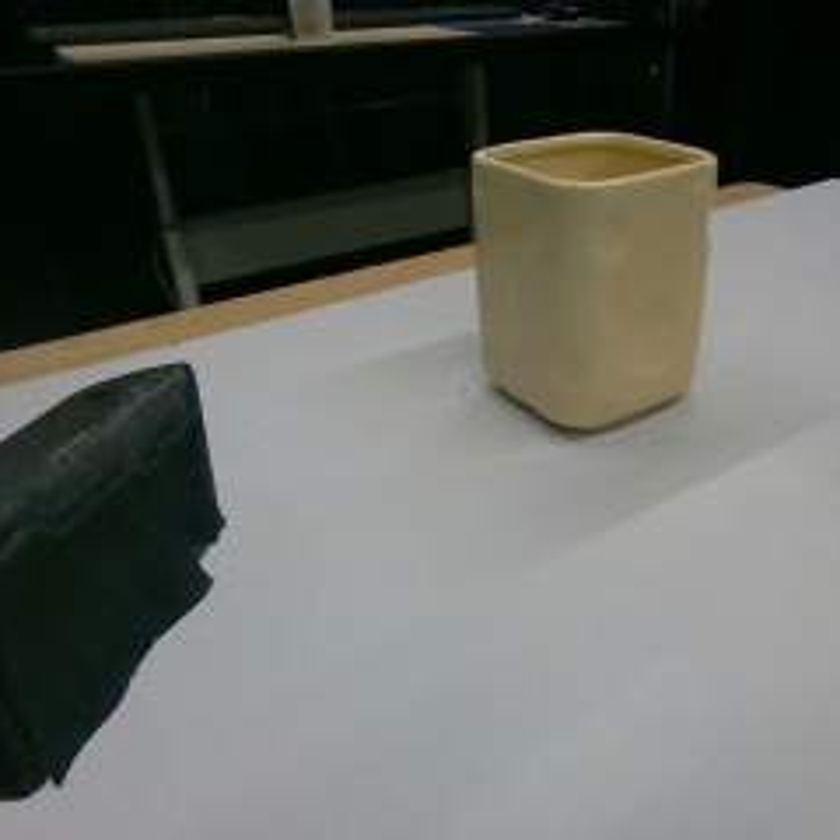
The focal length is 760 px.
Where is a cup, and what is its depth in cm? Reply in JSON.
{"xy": [593, 274], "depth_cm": 29.0}
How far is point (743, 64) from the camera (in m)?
1.462
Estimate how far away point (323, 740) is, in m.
0.203
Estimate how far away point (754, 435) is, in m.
0.335
